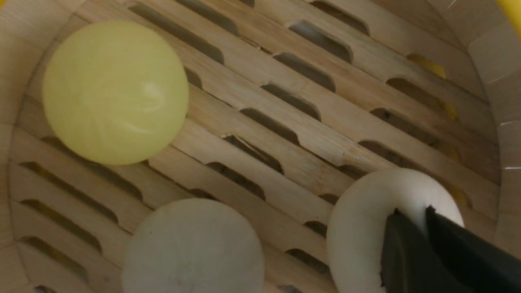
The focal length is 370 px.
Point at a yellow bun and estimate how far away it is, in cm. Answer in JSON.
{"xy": [116, 84], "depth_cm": 13.7}
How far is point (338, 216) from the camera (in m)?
0.137
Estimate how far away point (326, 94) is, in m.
0.164
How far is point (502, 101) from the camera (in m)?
0.143
